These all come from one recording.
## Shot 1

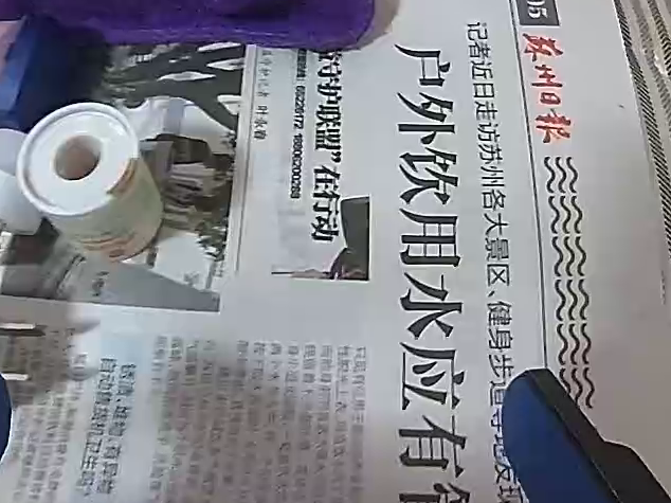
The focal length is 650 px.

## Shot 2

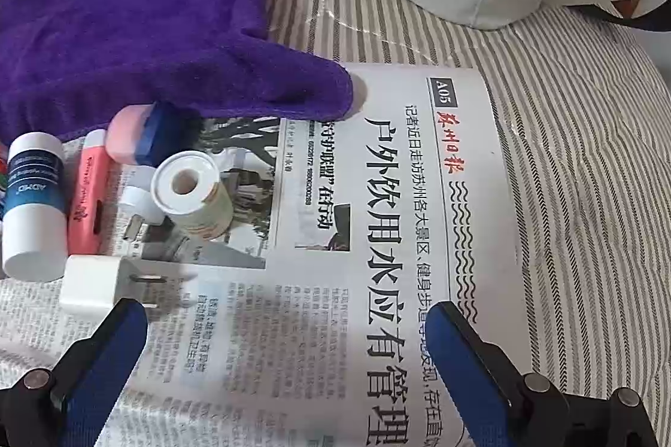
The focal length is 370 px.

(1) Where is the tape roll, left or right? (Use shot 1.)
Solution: left
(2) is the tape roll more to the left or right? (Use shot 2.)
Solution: left
